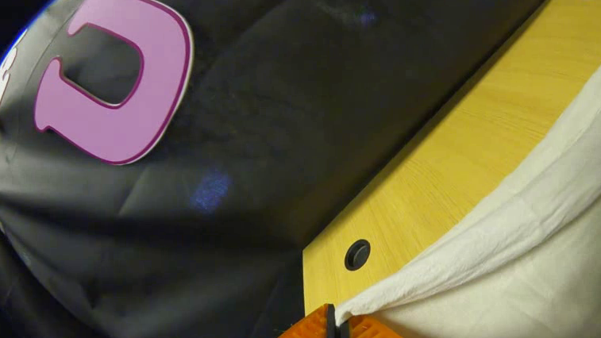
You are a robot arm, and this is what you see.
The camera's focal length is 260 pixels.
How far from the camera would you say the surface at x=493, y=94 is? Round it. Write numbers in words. Twenty-nine centimetres.
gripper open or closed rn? looks closed, or nearly so
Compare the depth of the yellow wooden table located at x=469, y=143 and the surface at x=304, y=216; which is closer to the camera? The yellow wooden table located at x=469, y=143.
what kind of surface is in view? A light wood-grain tabletop with a black round fitting in it.
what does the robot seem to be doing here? handling a white cloth, maybe lifting or folding it
